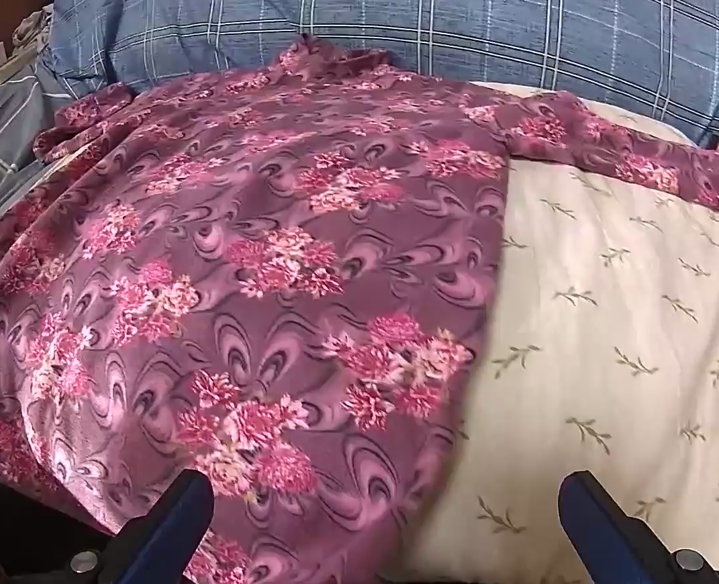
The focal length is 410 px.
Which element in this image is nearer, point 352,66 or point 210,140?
point 210,140

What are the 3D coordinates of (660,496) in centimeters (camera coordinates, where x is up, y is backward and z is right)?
(-9.1, -13.9, 14.1)

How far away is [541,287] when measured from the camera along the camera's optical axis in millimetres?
213

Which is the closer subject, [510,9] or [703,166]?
[703,166]

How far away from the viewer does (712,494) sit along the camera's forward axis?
0.430 feet

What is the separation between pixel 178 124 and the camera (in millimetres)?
389

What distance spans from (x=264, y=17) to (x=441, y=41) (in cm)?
23.7

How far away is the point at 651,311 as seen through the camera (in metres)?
0.20

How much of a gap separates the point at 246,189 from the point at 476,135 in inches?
6.99

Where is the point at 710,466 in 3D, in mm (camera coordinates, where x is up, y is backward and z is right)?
(-81, -140, 178)

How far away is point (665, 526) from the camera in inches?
5.12

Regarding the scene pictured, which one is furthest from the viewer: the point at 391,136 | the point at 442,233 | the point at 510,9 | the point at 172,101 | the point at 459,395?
the point at 172,101

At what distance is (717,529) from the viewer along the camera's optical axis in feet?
0.39

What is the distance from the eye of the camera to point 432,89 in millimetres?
402

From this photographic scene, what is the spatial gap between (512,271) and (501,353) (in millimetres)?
53

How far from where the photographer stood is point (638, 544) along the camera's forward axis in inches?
2.34

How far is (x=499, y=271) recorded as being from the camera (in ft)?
0.73

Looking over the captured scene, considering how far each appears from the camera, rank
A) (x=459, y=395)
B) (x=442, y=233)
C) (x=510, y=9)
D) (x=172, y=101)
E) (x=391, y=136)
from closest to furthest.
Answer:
(x=459, y=395), (x=442, y=233), (x=391, y=136), (x=510, y=9), (x=172, y=101)

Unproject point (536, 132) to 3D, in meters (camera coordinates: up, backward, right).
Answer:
(0.134, -0.300, 0.140)

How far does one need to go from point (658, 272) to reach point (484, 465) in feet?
0.55

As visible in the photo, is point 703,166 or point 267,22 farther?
point 267,22

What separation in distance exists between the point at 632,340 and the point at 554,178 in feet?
0.46

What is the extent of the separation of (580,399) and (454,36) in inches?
17.27
